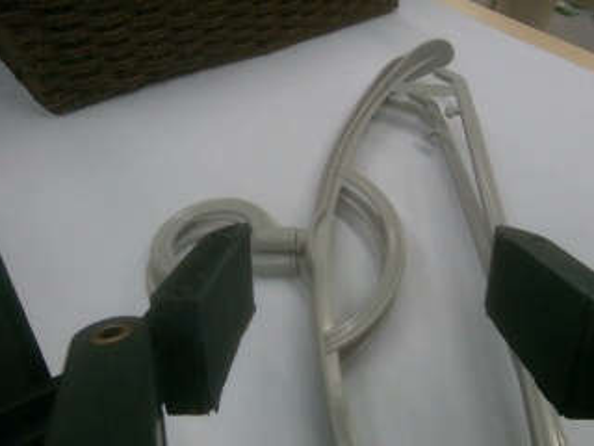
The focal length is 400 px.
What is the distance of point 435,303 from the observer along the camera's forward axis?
0.209m

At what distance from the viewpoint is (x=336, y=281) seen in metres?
0.219

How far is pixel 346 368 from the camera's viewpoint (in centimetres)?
18.8

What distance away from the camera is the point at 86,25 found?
29.1cm

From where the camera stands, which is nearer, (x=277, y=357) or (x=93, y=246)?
(x=277, y=357)

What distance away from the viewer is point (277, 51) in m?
0.387

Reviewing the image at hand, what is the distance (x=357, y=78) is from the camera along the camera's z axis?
0.357 meters

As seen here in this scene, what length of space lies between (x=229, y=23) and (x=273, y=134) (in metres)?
0.118

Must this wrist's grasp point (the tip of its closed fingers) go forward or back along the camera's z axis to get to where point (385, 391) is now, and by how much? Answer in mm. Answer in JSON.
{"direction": "forward", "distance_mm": 70}

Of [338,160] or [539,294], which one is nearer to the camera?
[539,294]

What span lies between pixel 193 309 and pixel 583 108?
1.286ft

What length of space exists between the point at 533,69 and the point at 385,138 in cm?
19.8

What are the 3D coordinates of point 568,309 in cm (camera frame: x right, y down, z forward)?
(5.0, 1.6, 7.0)

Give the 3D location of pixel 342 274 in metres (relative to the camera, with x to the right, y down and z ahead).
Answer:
(0.026, 0.028, 0.223)

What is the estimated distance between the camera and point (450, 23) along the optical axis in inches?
17.27

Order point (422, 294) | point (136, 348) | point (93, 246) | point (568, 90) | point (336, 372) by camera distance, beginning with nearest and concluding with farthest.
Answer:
point (136, 348) < point (336, 372) < point (422, 294) < point (93, 246) < point (568, 90)

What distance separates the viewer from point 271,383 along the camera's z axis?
0.606 feet

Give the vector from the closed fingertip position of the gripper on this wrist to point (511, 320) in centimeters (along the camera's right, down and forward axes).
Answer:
(3.0, 1.4, -2.4)

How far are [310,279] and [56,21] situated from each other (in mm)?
244

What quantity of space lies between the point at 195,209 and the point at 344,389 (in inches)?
5.14

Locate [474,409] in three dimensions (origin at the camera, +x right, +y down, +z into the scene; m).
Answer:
(0.080, 0.084, 0.174)

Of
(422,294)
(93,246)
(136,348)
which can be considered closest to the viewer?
(136,348)

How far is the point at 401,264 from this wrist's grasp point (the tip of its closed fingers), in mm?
100

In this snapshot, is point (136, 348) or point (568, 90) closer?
point (136, 348)

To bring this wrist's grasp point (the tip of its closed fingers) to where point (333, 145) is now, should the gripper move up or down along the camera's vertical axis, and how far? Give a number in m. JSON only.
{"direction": "up", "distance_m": 0.061}

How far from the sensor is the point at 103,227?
24.6cm

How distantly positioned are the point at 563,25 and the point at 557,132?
2154mm
